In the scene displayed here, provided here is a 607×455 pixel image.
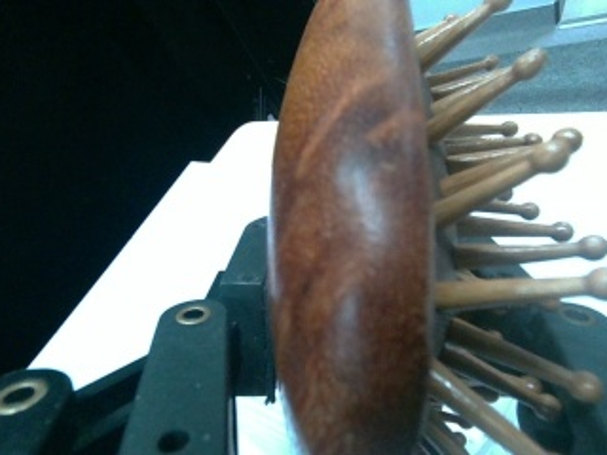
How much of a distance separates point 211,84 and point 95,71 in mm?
338

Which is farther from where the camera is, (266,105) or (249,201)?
(266,105)

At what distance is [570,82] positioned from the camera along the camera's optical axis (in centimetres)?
110.8

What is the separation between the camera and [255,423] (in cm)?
27.2

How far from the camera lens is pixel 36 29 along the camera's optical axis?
947 millimetres

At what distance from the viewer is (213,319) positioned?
7.6cm

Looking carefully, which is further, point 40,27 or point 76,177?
point 76,177

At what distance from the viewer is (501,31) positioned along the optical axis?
4.512ft

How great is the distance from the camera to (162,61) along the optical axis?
1184mm

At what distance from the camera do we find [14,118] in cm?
95.3

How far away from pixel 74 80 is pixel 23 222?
36.8 centimetres

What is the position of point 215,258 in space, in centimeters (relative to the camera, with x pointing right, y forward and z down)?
(-8.4, 39.8, 3.0)

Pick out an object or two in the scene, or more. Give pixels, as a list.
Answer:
- brush (349, 236)

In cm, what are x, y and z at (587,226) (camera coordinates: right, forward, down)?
(18.2, 25.5, -0.1)

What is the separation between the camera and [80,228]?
1.110m

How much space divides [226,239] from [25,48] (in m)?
0.865

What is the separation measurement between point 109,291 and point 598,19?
1.508 metres

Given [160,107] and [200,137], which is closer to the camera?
[160,107]
